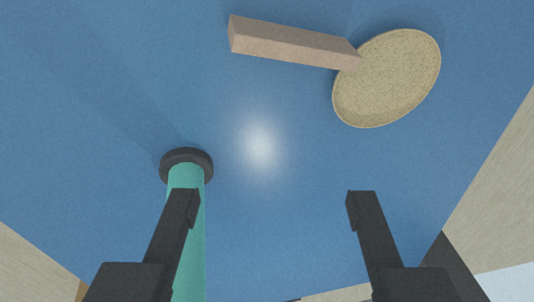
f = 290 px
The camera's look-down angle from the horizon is 45°.
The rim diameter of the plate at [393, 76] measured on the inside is 0.16 m.
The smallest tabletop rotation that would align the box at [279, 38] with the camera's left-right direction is 15°.
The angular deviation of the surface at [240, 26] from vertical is 0°.
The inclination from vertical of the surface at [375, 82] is 90°.
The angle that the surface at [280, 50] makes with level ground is 0°.
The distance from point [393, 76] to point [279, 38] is 0.21 m.
